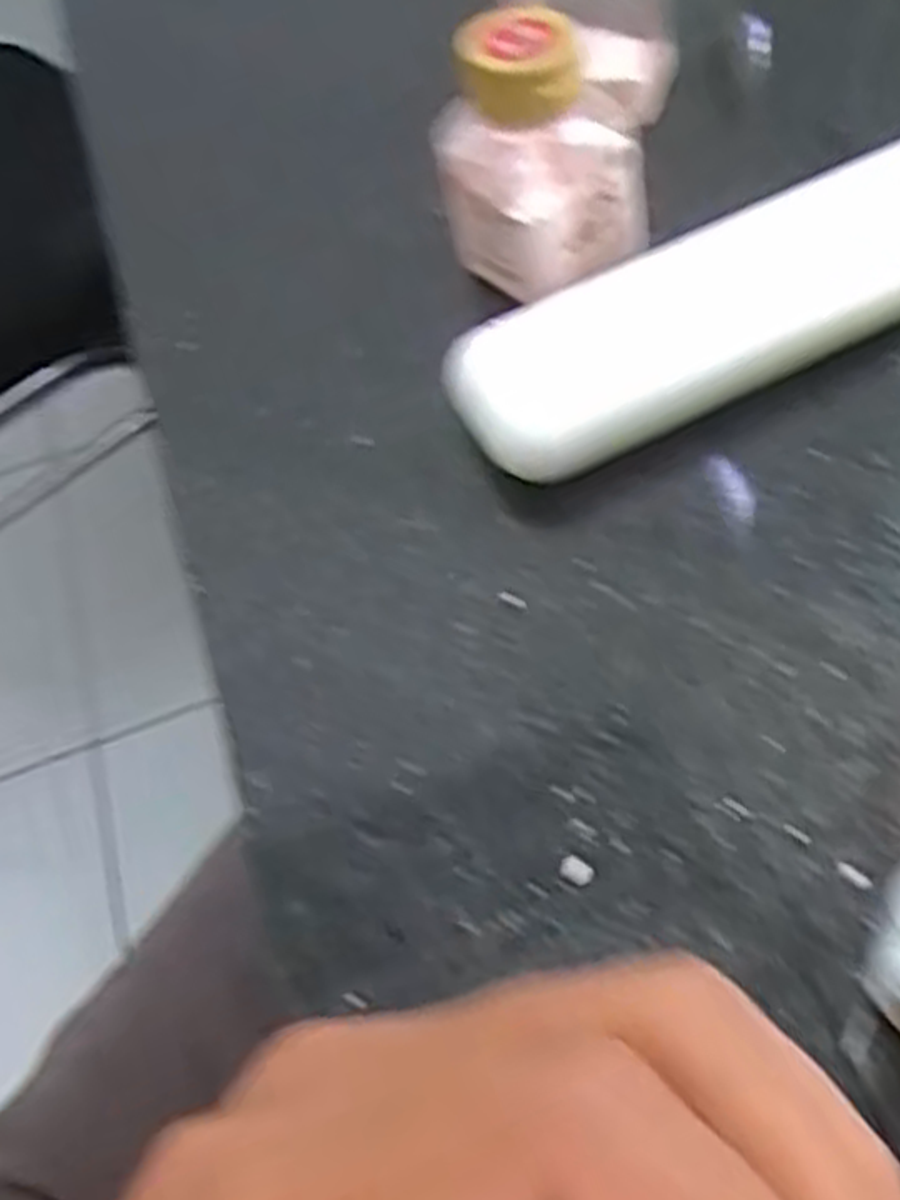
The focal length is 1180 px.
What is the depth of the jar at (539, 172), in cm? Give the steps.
Edges: (535, 5), (535, 302)
Physical size ≈ 7.9 cm
Apparent size = 302 - 5 = 297 px
Distance = focal length * physical size / apparent size = 1180 * 7.9 / 297 = 31.4 cm
